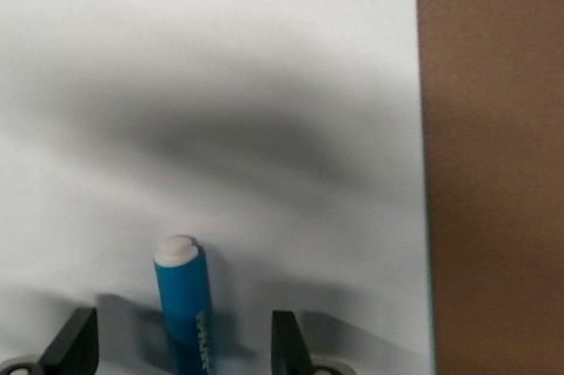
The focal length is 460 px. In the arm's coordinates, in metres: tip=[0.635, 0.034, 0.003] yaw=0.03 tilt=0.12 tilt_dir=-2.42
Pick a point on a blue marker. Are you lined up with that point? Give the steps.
Blue marker: at (179, 259)
Going straight down, the gripper lands at: (187, 333)
Error right in the picture ≈ -0.001 m
Error up in the picture ≈ 0.031 m
Picture right, in the arm's axes = (cos(yaw), sin(yaw)) = (cos(0.03), sin(0.03)) = (1.000, 0.030)
Picture up, in the arm's axes = (-sin(yaw), cos(yaw)) = (-0.030, 1.000)
Move = error right × picture right + error up × picture up = -0.001 × (1.000, 0.030) + 0.031 × (-0.030, 1.000) = (-0.002, 0.031) m
New position = tip + move = (0.635, 0.034) + (-0.002, 0.031) = (0.633, 0.065) m
Distance to move = √((-0.002)² + 0.031²) = 0.031 m
Lined up (within 0.02 m)? 0.031 ≥ 0.02, so no
